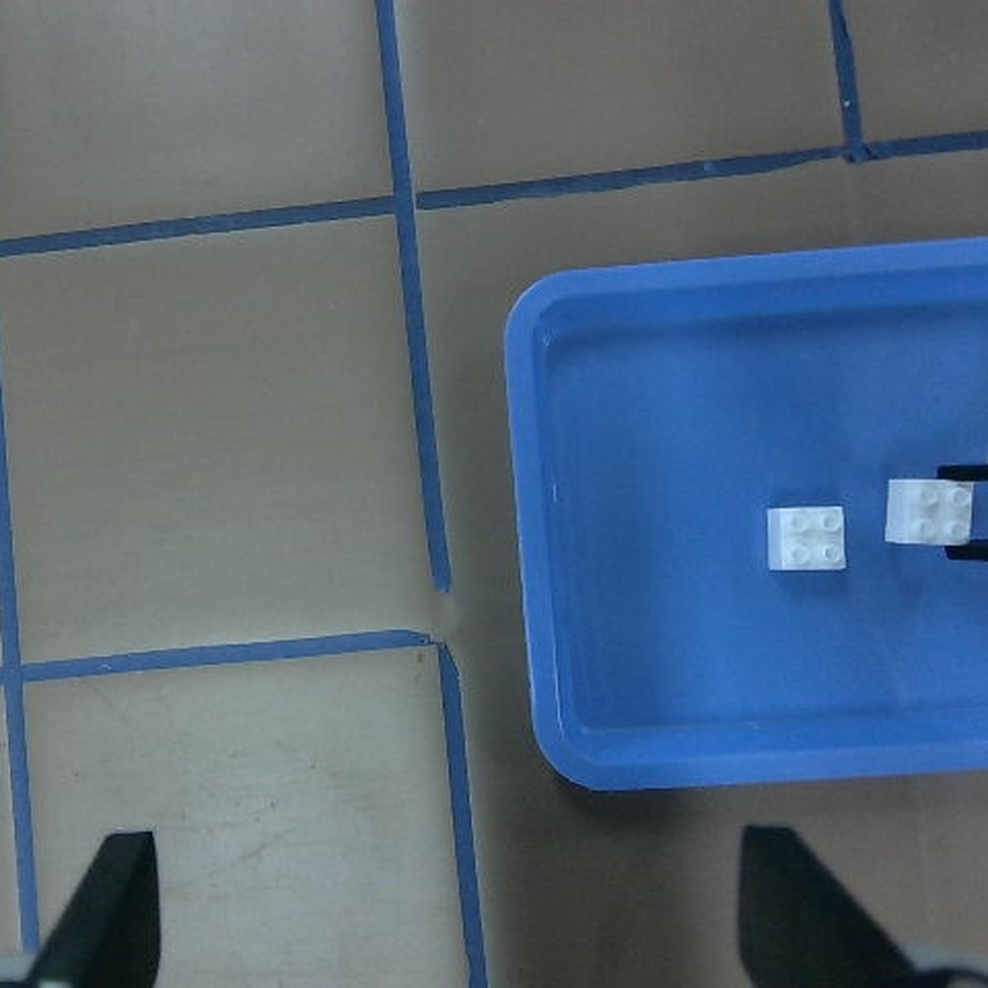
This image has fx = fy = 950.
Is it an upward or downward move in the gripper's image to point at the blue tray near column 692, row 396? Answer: up
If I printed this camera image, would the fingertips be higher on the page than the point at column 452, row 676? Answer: no
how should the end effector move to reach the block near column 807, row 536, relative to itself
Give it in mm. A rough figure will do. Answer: 207 mm right, then 3 mm up, then 329 mm forward
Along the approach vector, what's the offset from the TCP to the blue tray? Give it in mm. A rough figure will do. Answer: ~363 mm
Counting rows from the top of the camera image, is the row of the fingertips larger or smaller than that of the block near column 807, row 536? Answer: larger
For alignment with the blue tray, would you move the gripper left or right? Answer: right
